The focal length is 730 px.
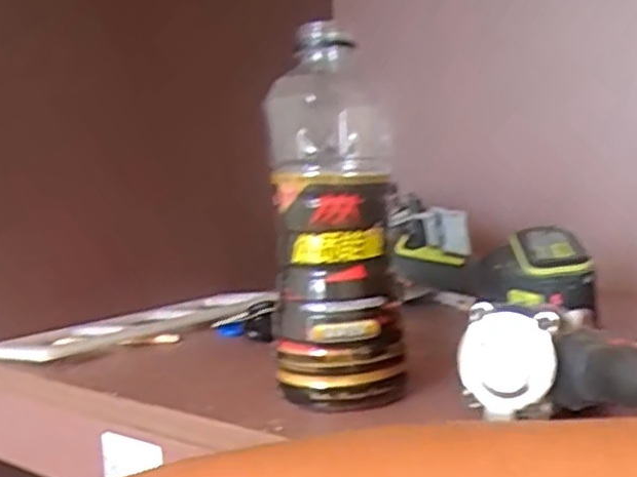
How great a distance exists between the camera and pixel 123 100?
0.642 m

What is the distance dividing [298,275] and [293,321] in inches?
1.18

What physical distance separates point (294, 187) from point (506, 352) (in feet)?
0.515

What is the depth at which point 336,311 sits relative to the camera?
451mm

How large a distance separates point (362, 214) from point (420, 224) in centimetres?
31.5

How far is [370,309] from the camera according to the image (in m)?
0.451

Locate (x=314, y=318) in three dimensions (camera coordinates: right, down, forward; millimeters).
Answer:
(-2, 49, 452)

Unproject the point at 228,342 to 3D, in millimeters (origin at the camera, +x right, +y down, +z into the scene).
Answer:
(-82, 94, 672)

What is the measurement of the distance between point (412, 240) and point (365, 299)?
287mm

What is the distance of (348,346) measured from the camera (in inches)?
17.57

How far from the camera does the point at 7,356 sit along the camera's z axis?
61.5 centimetres

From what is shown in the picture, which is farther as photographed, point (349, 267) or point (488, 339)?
point (349, 267)

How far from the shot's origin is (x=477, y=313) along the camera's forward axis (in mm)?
404

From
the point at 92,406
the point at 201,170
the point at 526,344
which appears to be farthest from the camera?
the point at 201,170

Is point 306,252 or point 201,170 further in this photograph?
point 201,170

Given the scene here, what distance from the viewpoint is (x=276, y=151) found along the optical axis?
45.9cm

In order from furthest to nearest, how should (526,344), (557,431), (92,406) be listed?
(92,406) → (526,344) → (557,431)

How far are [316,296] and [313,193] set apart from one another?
64 mm

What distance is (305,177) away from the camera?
0.443m

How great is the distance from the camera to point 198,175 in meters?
0.854

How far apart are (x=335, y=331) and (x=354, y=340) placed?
1.3cm

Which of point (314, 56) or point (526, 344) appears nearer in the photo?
point (526, 344)

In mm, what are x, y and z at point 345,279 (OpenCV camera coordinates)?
(17, 25, 449)
